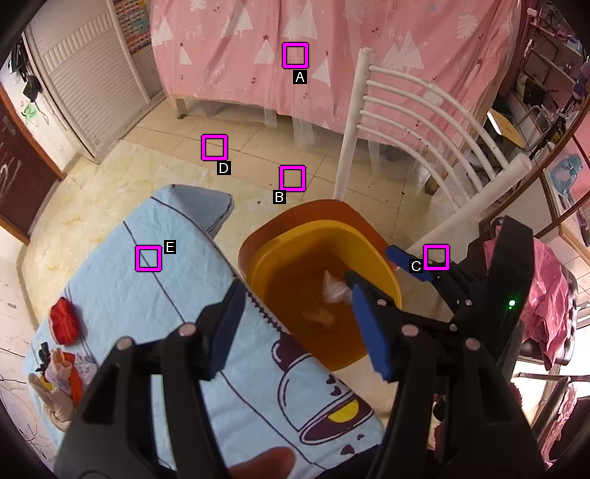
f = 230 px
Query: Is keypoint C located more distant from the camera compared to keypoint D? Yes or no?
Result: no
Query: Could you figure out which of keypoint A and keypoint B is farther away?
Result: keypoint B
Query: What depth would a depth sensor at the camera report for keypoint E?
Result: approx. 22.9 cm
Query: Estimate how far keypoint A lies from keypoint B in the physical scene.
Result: approx. 66.9 cm
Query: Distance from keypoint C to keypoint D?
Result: approx. 146.8 cm
